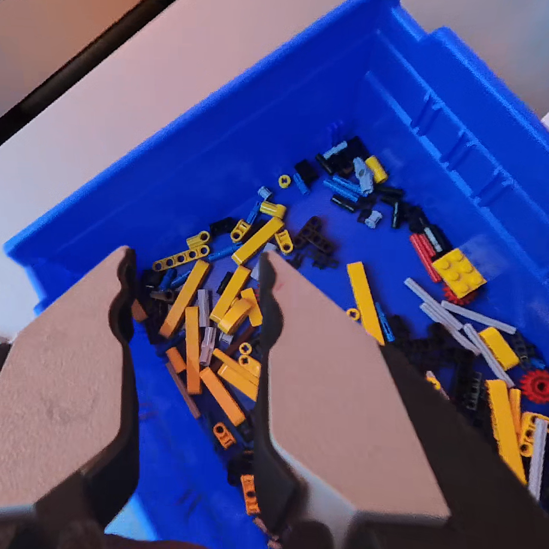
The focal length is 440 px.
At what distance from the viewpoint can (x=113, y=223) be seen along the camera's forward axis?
22.3cm

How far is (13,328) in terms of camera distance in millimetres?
283

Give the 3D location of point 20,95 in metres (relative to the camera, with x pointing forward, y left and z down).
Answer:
(0.319, 0.201, -0.140)

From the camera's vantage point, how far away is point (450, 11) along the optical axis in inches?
12.51

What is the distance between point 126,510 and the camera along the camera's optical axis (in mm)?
237

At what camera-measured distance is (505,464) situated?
0.075m

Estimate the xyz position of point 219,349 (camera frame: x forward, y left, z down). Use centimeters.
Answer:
(27.3, 3.8, 4.9)

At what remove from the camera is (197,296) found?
0.927 ft

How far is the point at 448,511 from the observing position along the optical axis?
67 millimetres

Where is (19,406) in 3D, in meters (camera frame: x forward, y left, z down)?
(0.070, 0.046, 0.024)

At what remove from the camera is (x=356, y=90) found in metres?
0.261

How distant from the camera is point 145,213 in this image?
23.4cm
